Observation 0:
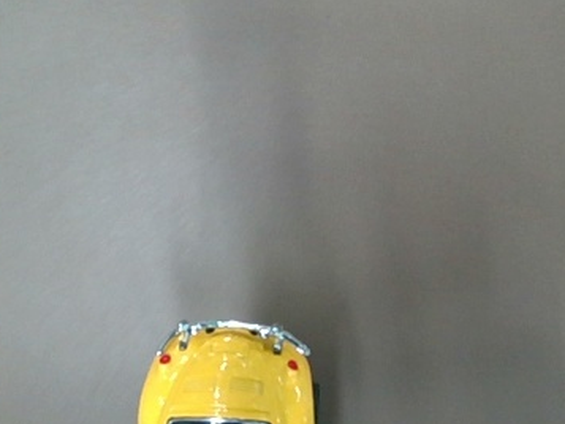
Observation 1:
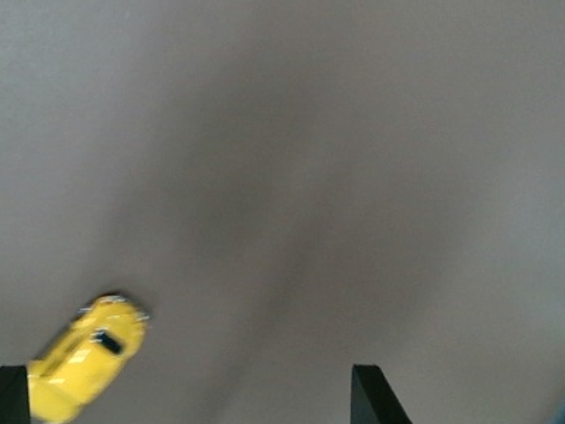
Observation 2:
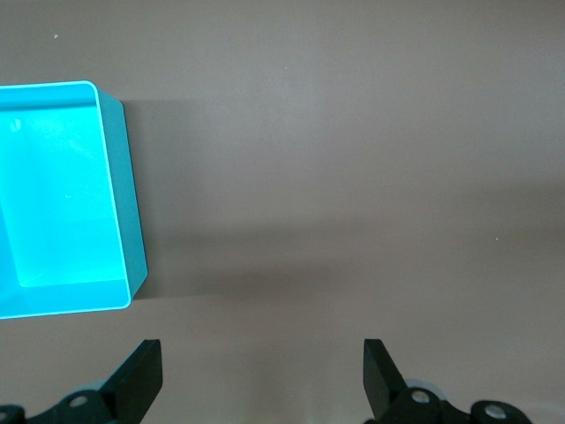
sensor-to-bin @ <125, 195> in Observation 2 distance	21 inches
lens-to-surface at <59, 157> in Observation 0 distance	11 inches
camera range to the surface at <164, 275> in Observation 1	16 inches
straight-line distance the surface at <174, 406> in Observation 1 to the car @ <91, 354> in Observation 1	4 inches
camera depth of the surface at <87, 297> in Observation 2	21 inches
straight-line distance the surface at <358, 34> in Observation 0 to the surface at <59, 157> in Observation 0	6 inches
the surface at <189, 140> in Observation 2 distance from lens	22 inches
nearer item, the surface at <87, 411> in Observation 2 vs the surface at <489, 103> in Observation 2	The surface at <87, 411> in Observation 2
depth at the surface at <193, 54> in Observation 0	11 inches
